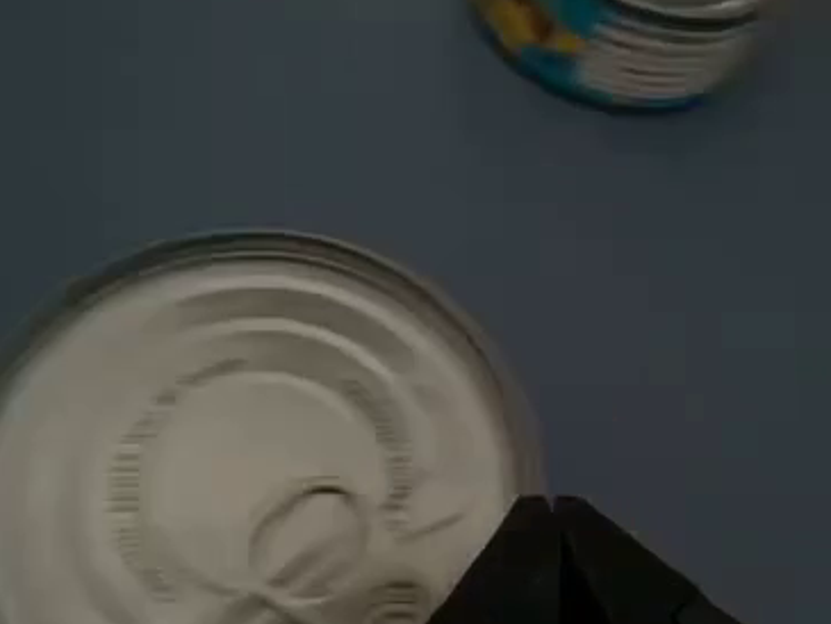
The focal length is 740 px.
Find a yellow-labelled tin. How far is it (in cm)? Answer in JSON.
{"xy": [634, 37], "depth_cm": 17.7}
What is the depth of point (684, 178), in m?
0.20
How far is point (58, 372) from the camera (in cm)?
11.7
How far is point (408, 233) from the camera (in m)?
0.17
